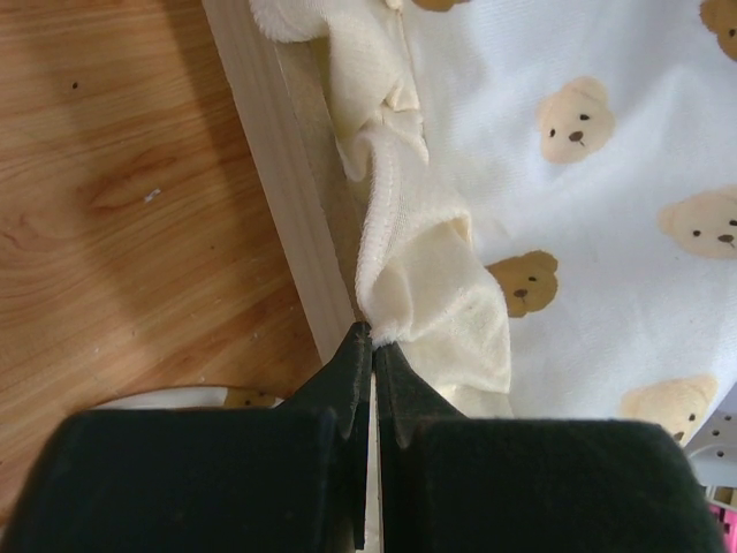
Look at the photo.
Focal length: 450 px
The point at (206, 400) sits 254 millimetres from the camera.
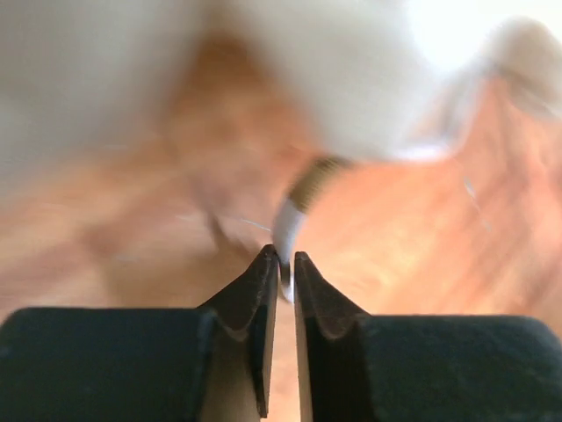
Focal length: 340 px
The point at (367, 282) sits 198 millimetres from the camera.
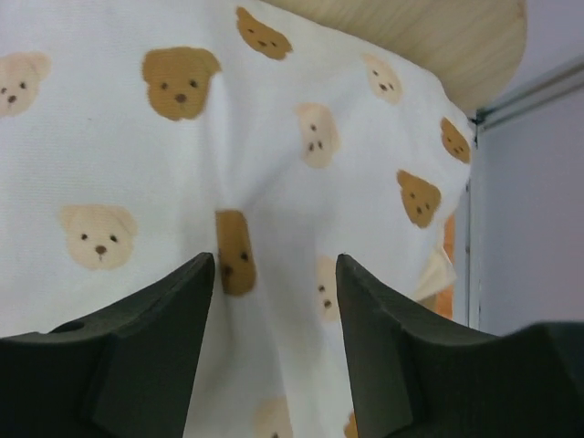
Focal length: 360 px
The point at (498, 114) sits 534 millimetres from the camera.
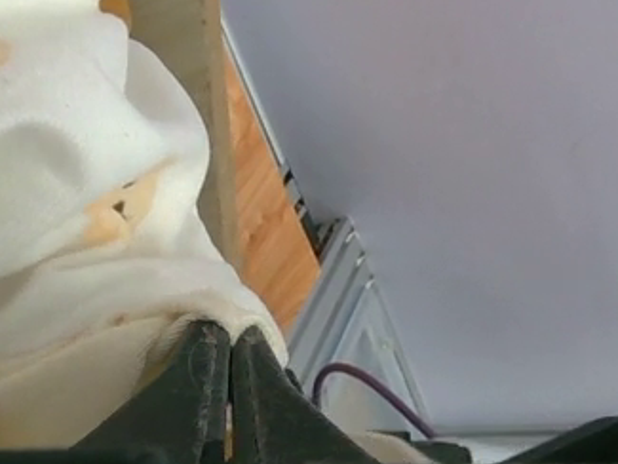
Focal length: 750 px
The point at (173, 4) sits 288 millimetres from the camera.
